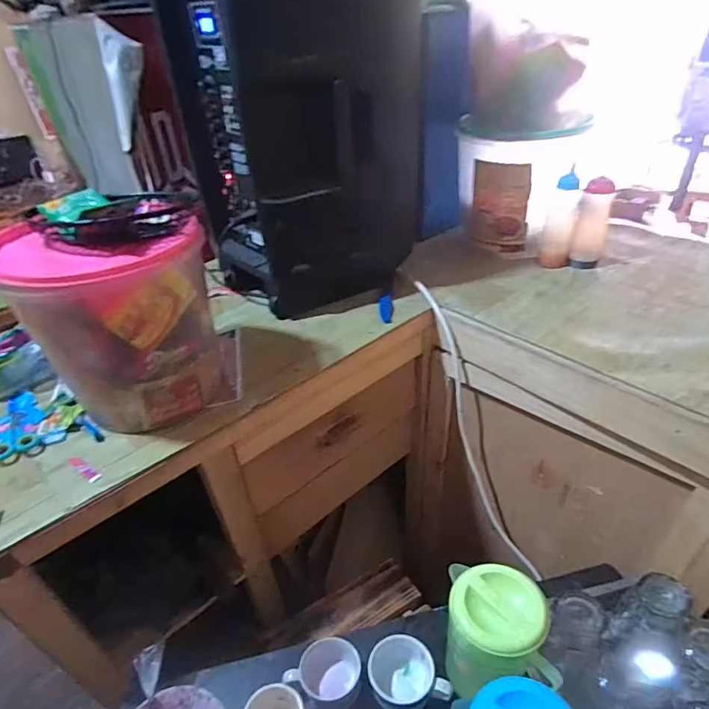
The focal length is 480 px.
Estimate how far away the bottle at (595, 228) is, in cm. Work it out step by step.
Edges: (601, 176), (582, 269)
Real size ≈ 18.2 cm
Size in pixels = √((601 - 582)² + (269 - 176)²) = 95 px
Depth = focal length · real size / size in pixels = 480 · 18.2 / 95 = 92.0 cm
